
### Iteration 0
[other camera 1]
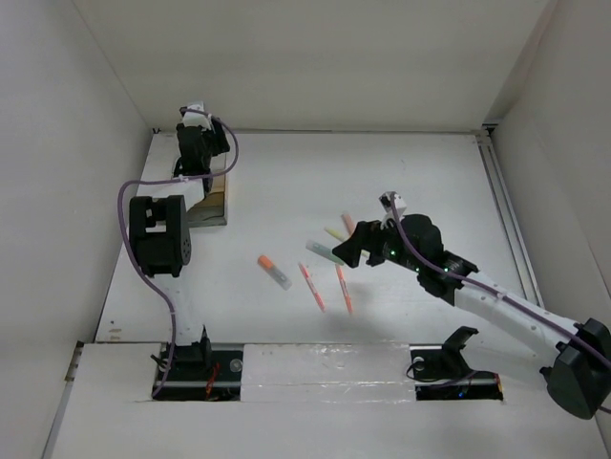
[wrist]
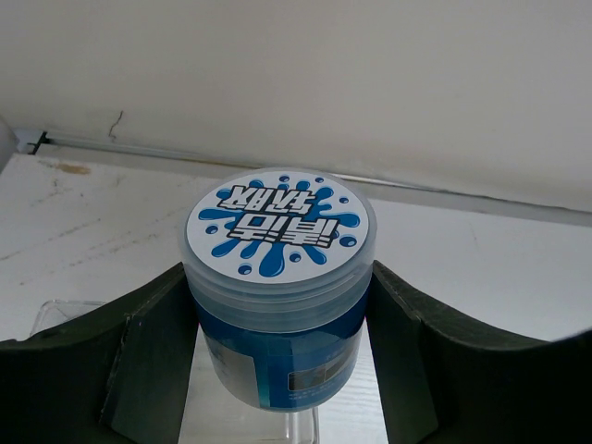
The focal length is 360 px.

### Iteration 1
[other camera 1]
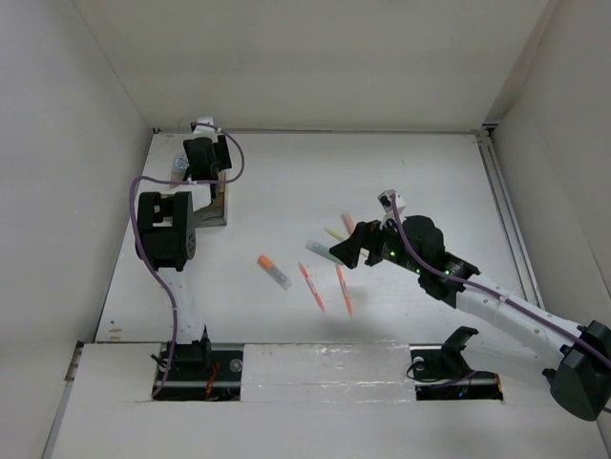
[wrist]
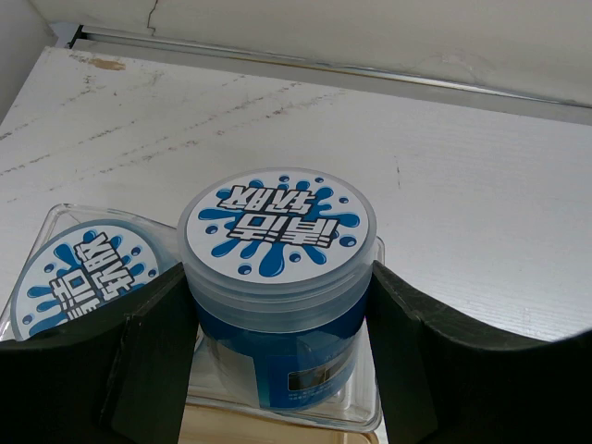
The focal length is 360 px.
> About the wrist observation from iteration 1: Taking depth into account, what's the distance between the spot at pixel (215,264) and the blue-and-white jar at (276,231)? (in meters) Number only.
0.020
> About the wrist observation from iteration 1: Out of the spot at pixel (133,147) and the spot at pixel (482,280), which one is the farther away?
spot at pixel (133,147)
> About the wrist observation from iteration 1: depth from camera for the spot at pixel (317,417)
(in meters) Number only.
0.135
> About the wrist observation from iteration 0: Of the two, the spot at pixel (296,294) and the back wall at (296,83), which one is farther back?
back wall at (296,83)
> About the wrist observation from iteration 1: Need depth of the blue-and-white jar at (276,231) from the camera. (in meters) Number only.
0.106
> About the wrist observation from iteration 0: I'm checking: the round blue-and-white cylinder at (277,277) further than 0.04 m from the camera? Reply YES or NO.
YES.
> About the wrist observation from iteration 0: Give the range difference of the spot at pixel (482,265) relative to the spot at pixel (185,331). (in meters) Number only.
0.208
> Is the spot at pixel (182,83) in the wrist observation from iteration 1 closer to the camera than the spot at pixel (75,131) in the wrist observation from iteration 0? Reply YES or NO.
YES.
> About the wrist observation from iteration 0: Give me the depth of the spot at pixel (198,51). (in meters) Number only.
0.261
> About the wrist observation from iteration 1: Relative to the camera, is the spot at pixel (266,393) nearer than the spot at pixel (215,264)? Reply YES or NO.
NO.
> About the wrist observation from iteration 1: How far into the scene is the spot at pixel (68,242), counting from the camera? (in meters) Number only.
0.155
